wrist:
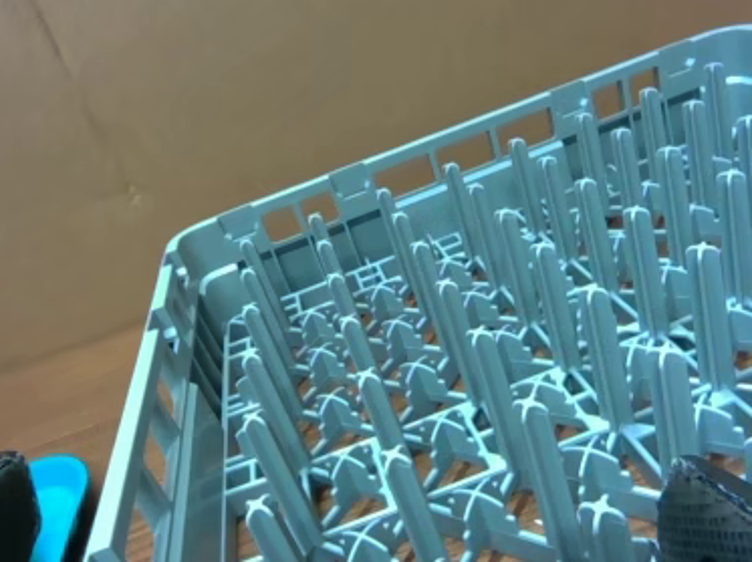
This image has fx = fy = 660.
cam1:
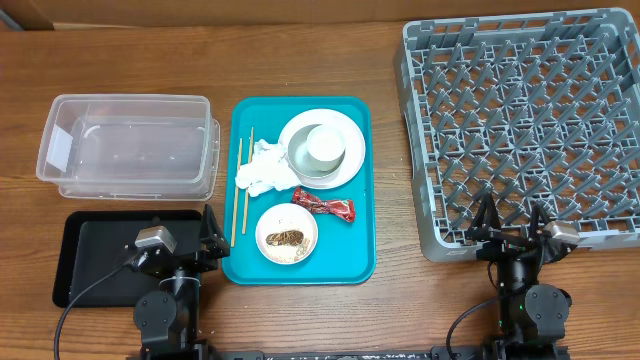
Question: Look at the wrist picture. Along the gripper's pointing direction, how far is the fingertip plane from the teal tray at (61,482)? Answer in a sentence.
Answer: For the fingertips to be even with the teal tray at (61,482), the arm must advance 255 mm.

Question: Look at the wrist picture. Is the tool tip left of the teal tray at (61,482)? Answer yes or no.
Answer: No

